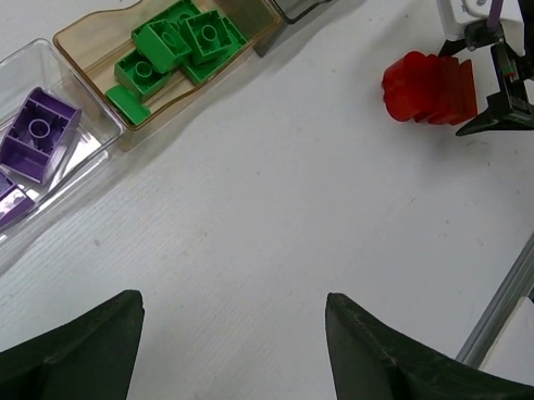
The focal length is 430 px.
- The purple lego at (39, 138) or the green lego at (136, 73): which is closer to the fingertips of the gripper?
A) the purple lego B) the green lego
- A) the purple lego
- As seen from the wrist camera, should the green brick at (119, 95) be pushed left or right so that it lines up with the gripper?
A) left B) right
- B) right
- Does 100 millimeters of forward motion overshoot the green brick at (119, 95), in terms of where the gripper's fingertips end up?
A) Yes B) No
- B) No
